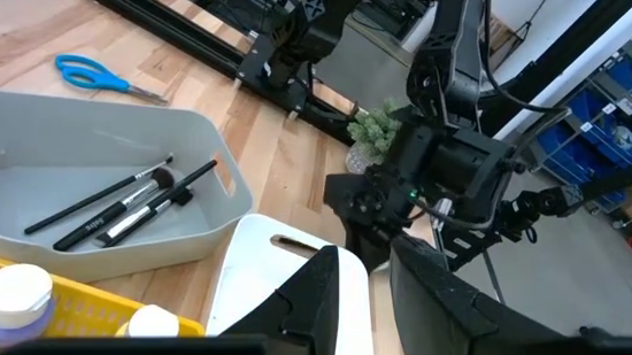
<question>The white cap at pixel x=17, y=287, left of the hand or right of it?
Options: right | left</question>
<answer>left</answer>
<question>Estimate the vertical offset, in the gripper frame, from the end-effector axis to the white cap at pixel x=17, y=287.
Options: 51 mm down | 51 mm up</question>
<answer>51 mm down</answer>
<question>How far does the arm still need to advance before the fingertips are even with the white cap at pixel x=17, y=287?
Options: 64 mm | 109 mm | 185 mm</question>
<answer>64 mm</answer>
